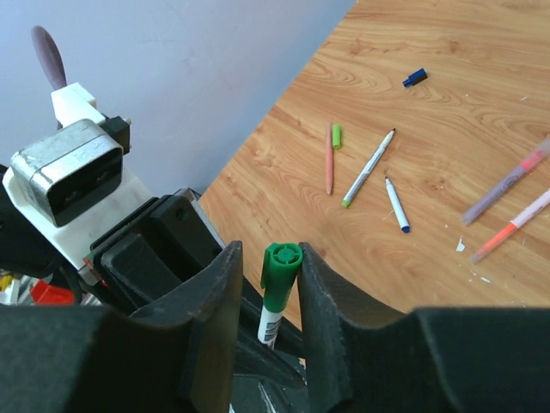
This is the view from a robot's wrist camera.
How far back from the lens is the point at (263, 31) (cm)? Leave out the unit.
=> 68.4
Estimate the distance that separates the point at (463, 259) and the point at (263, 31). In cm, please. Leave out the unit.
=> 57.6
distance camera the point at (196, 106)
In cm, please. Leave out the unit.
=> 69.4
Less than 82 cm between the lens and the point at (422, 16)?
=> yes
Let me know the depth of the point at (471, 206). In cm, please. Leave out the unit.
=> 36.5
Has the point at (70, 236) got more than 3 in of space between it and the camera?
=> yes
